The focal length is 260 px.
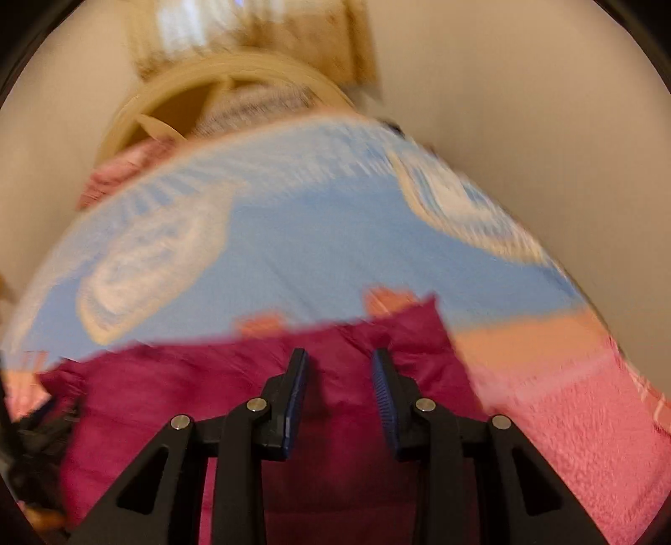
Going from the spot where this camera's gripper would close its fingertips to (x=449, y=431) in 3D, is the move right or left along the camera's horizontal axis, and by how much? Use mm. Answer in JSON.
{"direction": "right", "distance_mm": 31}

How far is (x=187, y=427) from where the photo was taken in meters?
0.062

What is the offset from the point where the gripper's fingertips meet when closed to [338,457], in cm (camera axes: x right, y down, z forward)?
(-0.1, 4.5, -2.2)

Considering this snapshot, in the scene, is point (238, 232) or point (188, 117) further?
point (188, 117)

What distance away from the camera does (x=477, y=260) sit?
0.768 feet

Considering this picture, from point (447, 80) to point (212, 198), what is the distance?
1549 millimetres

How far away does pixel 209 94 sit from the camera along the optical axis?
3.319ft

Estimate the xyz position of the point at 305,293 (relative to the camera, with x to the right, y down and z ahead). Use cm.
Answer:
(-2.9, 0.3, 22.9)

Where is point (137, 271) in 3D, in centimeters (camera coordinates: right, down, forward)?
(-29.4, -2.6, 29.5)

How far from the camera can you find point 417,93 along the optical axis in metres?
1.243

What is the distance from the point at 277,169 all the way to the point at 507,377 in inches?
18.82

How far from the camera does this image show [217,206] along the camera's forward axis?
38.1 centimetres

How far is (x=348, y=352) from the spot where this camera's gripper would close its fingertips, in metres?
0.020

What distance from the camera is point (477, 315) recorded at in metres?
0.190

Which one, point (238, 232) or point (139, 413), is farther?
point (238, 232)

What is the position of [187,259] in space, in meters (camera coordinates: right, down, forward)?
(-0.194, -0.039, 0.292)

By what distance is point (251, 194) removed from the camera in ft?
1.269

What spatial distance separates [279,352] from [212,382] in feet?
0.158

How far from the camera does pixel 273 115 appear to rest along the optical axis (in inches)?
37.20

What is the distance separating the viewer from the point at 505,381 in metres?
0.145

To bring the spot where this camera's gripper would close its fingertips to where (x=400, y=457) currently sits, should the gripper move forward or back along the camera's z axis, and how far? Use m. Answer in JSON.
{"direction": "back", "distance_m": 0.066}

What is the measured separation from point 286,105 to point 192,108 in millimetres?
635

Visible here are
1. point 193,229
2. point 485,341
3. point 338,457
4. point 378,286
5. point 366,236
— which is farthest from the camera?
point 193,229

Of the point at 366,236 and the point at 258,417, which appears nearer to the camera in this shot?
the point at 258,417

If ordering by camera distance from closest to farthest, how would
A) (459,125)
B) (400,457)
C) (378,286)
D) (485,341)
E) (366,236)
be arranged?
(400,457), (485,341), (378,286), (366,236), (459,125)

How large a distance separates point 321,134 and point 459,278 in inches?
22.44

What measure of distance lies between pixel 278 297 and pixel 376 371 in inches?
5.71
